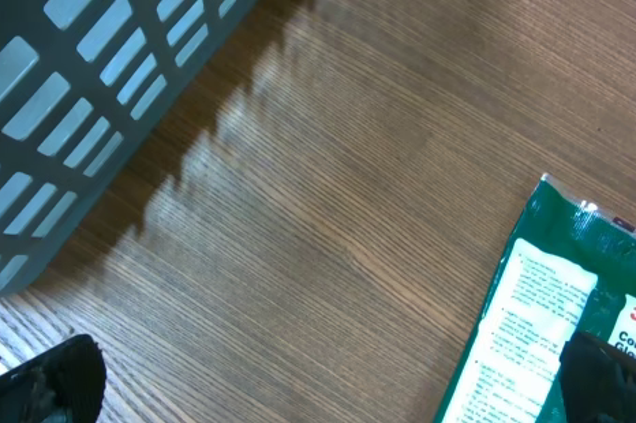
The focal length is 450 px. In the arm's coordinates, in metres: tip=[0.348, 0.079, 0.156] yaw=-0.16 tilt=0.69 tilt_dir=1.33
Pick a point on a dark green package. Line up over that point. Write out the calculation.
Dark green package: at (587, 277)
Going straight down, the gripper lands at: (314, 325)
Gap right in the image ≈ 0.164 m
Gap up in the image ≈ 0.030 m
Image right, in the arm's axes = (cos(yaw), sin(yaw)) = (cos(-0.16), sin(-0.16)) = (0.987, -0.159)
Image up, in the arm's axes = (-sin(yaw), cos(yaw)) = (0.159, 0.987)
Move = gap right * image right + gap up * image up = 0.164 * (0.987, -0.159) + 0.030 * (0.159, 0.987) = (0.167, 0.004) m
New position = tip + move = (0.348, 0.079) + (0.167, 0.004) = (0.515, 0.083) m
Distance to move = sqrt(0.167^2 + 0.004^2) = 0.167 m
Lined up before moving (within 0.02 m)? 0.167 >= 0.02, so no
